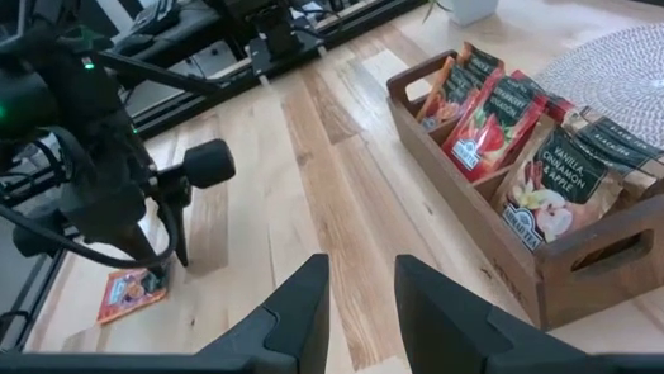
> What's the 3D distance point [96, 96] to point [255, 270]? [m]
~0.185 m.
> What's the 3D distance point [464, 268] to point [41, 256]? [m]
~0.533 m.
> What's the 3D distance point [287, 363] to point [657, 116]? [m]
~0.357 m.
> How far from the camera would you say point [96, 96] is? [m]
~0.307 m.
